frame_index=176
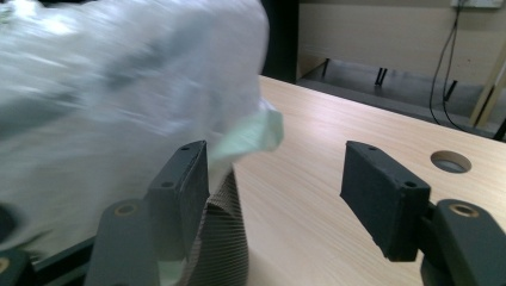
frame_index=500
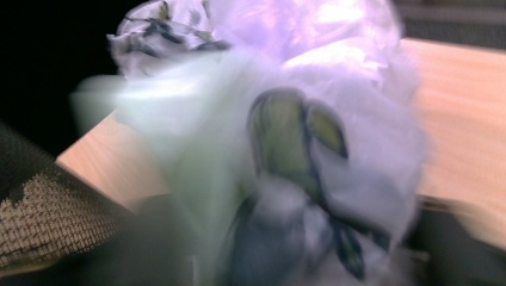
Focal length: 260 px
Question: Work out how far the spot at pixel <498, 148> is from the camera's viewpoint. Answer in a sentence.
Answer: The range from the camera to the spot at pixel <498, 148> is 0.7 feet.

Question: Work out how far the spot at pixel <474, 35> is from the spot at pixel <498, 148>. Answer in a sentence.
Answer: From the spot at pixel <474, 35> to the spot at pixel <498, 148> it is 4.2 feet.

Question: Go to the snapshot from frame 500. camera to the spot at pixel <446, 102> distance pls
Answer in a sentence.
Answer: The distance between the lens and the spot at pixel <446, 102> is 0.9 feet.

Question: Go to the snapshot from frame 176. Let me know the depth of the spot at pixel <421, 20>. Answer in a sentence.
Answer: From the lens, the spot at pixel <421, 20> is about 4.3 feet away.

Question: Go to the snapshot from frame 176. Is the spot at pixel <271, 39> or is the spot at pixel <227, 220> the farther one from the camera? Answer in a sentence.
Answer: For the spot at pixel <271, 39> versus the spot at pixel <227, 220>, the deeper object is the spot at pixel <271, 39>.

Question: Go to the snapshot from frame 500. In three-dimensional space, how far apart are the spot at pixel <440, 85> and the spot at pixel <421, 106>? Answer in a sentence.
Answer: The spot at pixel <440, 85> and the spot at pixel <421, 106> are 0.1 feet apart.

